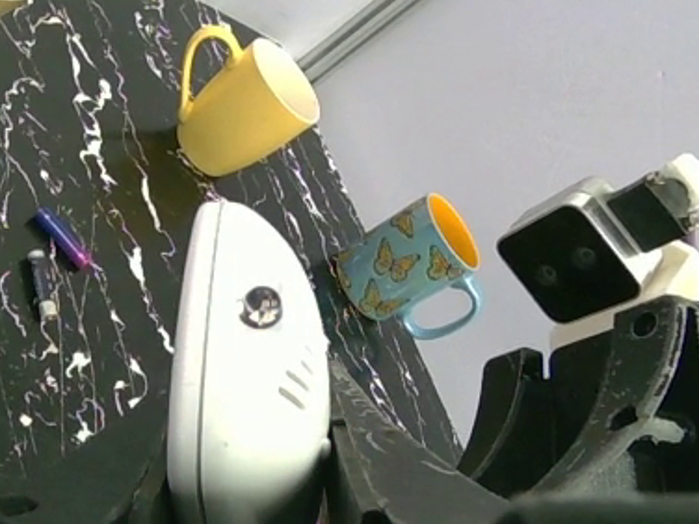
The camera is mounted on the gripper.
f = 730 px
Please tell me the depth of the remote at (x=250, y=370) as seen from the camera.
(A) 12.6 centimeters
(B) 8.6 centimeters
B
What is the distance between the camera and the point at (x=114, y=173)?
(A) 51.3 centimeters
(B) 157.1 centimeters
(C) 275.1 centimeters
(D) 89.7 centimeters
A
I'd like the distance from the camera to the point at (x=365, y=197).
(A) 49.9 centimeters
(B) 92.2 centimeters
B
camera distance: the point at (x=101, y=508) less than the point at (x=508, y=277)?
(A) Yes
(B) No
A
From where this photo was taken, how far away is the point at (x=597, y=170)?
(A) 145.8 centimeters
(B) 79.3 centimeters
B
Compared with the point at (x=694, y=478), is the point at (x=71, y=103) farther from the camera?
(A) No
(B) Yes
B
